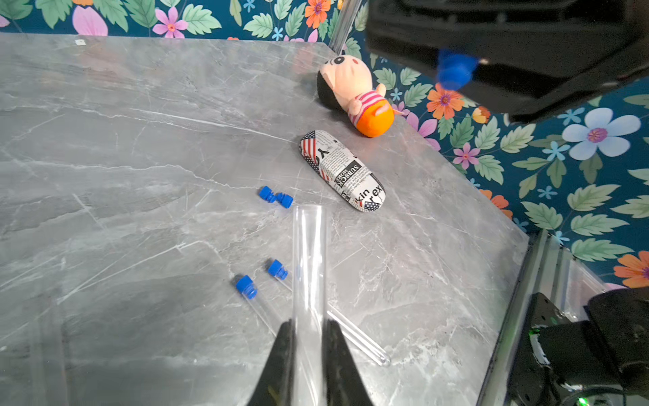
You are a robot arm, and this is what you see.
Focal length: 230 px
As far as I can tell, the blue stopper at (452, 70) is 3.6 in from the camera.
The newsprint-patterned case at (342, 176) has a depth from the camera of 13.3 in.
Along the camera's viewing axis, the surface at (458, 166) is 23.2 in out.
The depth of the surface at (136, 198) is 9.9 in.
Looking at the surface at (122, 337) and the surface at (283, 237), what sits nearer the lens is the surface at (122, 337).
